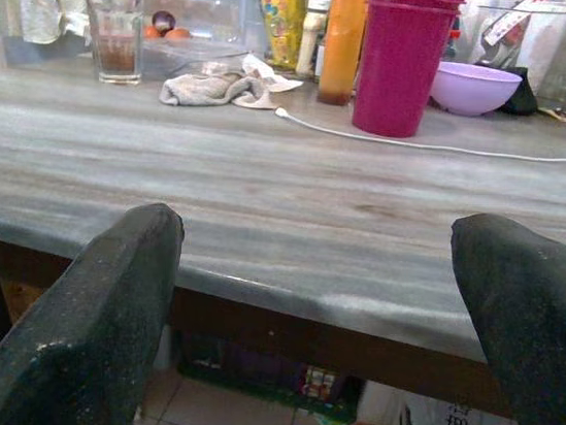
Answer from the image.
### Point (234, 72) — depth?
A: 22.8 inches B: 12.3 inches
A

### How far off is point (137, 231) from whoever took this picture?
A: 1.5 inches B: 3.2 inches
B

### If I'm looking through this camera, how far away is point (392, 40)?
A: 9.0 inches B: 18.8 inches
B

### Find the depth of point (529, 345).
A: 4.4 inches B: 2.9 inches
B

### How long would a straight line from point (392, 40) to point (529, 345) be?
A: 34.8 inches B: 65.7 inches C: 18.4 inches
C

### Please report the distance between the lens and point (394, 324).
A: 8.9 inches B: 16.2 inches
A

